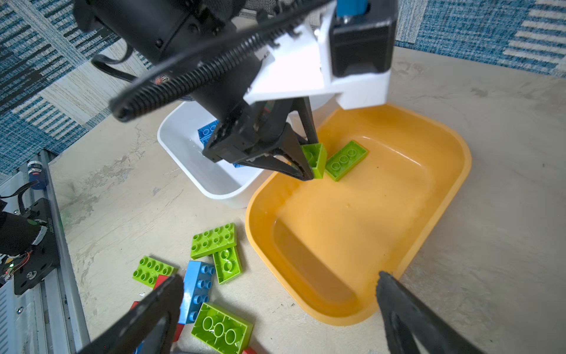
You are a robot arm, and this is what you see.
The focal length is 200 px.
Reading the image from its left edge, does the green brick at 345,160 come later than the blue brick at 201,270? Answer: Yes
Loading items starting from the right side of the image, is the green brick at 345,160 loaded before or after the blue brick at 201,270? Answer: Before
